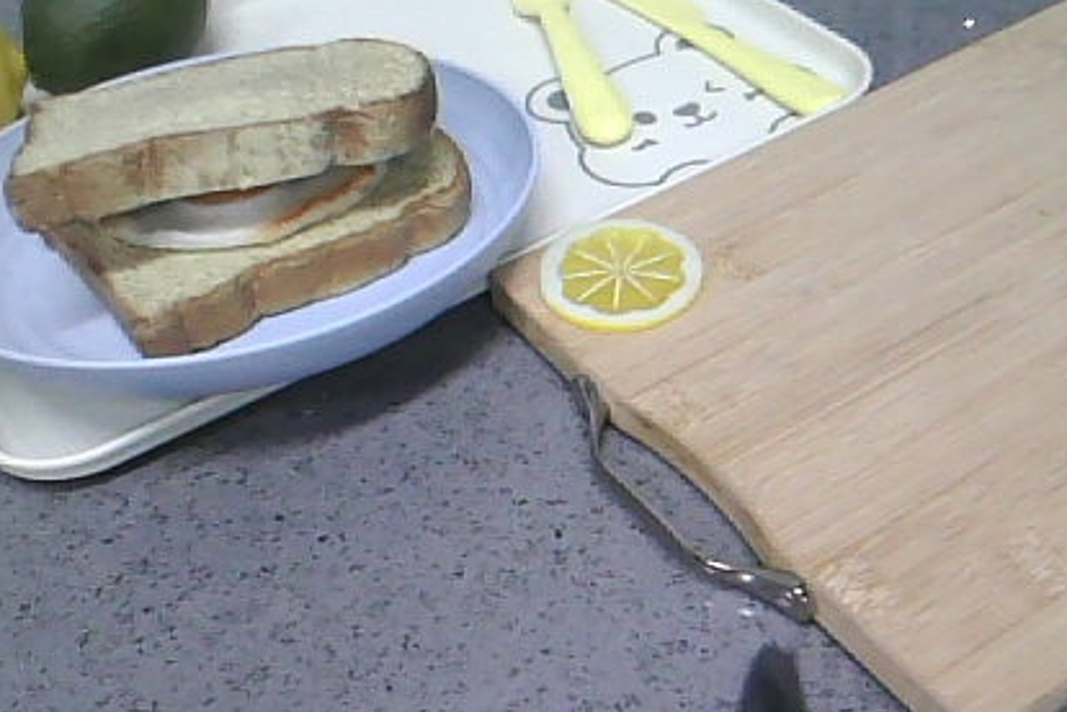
What is the true 3D distance from the sandwich near (222, 194) to the white tray near (699, 117)? Roughly is fine.
about 8 inches

What size is the sandwich along its longest edge? Roughly is fine.
about 6 inches

